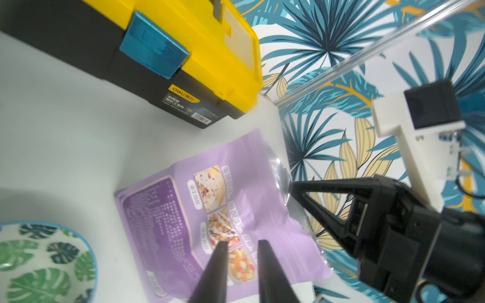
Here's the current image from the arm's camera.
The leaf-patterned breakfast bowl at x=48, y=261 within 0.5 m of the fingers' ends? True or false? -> true
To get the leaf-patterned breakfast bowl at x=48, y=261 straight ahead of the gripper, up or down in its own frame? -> down
